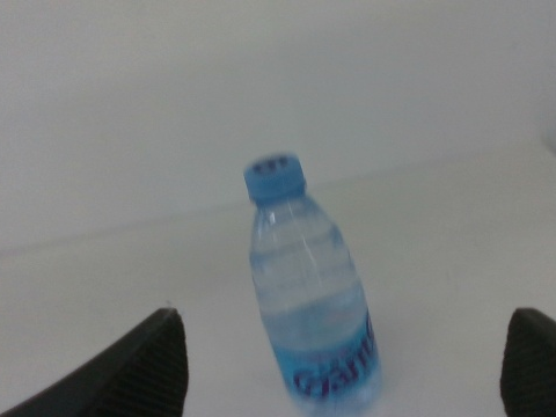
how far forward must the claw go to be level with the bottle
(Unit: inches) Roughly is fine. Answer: ~6 inches
